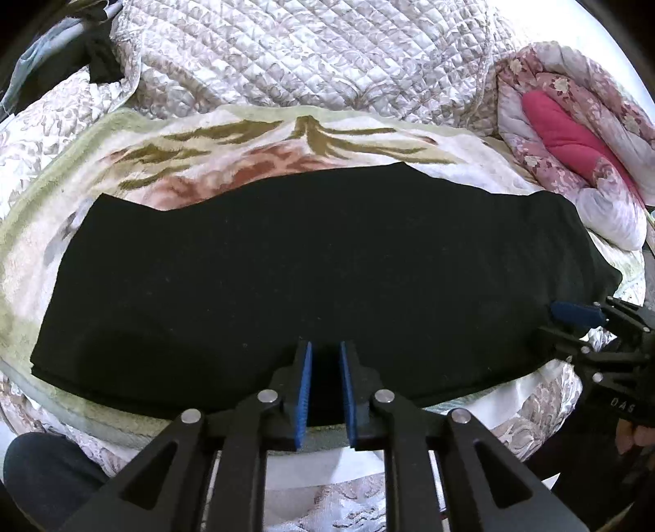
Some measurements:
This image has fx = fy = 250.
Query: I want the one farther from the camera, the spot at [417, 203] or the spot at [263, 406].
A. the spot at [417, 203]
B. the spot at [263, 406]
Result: A
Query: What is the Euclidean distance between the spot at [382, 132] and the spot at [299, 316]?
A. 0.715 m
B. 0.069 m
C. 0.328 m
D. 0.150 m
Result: C
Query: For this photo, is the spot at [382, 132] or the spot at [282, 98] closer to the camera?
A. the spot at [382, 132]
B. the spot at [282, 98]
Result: A
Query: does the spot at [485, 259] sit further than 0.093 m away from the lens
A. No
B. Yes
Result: B
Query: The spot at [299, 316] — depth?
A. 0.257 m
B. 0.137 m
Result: B
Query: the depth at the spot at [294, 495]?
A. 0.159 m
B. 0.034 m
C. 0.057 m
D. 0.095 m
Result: D
